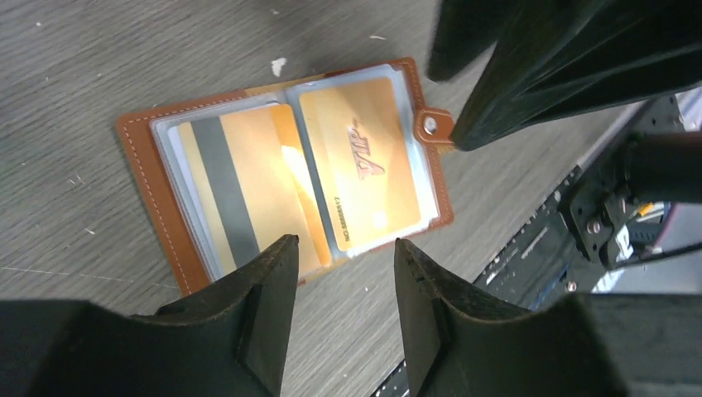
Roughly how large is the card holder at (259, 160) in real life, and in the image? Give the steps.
Physical size ≈ 15.6 cm
Endpoints: (148, 211), (438, 153)
Size in pixels = √((438 − 148)² + (211 − 153)²) = 296 px
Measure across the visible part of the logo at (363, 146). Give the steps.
Physical size ≈ 3.1 cm
Endpoints: (356, 119), (372, 175)
Size in pixels = √((372 − 356)² + (175 − 119)²) = 58 px
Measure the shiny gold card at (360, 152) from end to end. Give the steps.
Physical size ≈ 8.6 cm
Endpoints: (343, 85), (382, 238)
Size in pixels = √((382 − 343)² + (238 − 85)²) = 158 px
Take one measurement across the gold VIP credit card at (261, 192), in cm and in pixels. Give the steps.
Physical size ≈ 5.2 cm
Endpoints: (202, 209), (309, 180)
Size in pixels = √((309 − 202)² + (209 − 180)²) = 111 px
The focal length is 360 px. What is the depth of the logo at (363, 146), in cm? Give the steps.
Depth = focal length × physical size ÷ size in pixels = 360 × 3.1 ÷ 58 = 19.2 cm
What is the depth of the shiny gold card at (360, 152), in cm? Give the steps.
Depth = focal length × physical size ÷ size in pixels = 360 × 8.6 ÷ 158 = 19.6 cm
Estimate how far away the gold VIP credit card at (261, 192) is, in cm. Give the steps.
Depth = focal length × physical size ÷ size in pixels = 360 × 5.2 ÷ 111 = 16.9 cm
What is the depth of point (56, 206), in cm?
14.6
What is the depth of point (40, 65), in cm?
14.1
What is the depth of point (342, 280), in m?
0.21
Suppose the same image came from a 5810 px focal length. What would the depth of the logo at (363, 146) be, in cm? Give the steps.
Depth = focal length × physical size ÷ size in pixels = 5810 × 3.1 ÷ 58 = 310.5 cm
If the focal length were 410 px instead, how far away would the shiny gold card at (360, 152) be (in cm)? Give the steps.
Depth = focal length × physical size ÷ size in pixels = 410 × 8.6 ÷ 158 = 22.3 cm
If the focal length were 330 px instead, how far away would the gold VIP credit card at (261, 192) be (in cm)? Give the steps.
Depth = focal length × physical size ÷ size in pixels = 330 × 5.2 ÷ 111 = 15.5 cm
